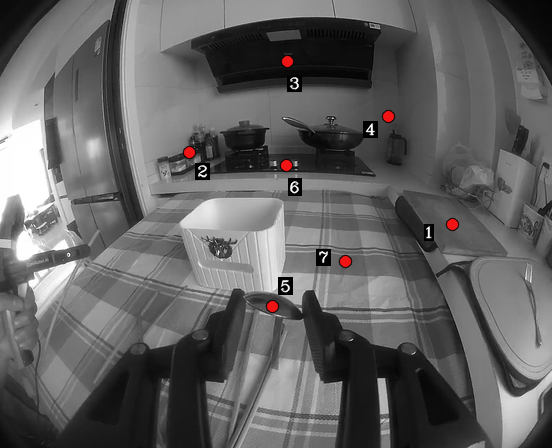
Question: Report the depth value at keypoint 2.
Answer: 102.2 cm

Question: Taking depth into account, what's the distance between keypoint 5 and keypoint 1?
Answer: 47.7 cm

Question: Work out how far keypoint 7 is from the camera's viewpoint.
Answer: 40.7 cm

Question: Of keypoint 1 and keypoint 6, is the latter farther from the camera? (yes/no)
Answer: Yes

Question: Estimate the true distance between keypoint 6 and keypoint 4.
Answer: 73.5 cm

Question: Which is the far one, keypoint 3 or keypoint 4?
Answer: Keypoint 4

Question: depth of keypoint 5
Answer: 13.7 cm

